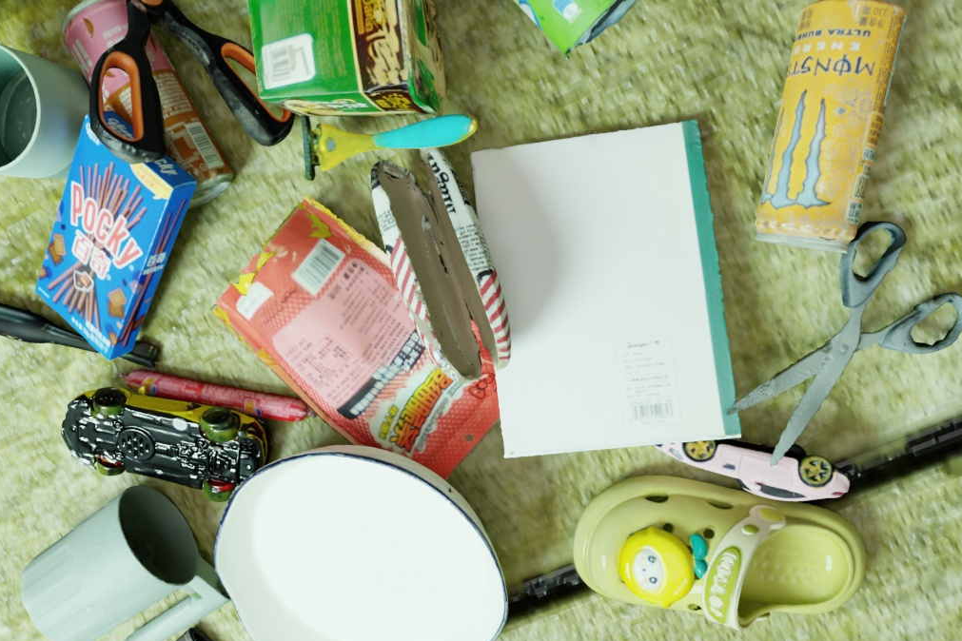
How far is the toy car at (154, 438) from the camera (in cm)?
64.6
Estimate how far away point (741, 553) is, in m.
0.54
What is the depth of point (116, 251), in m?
0.60
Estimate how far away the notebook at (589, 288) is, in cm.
57.2
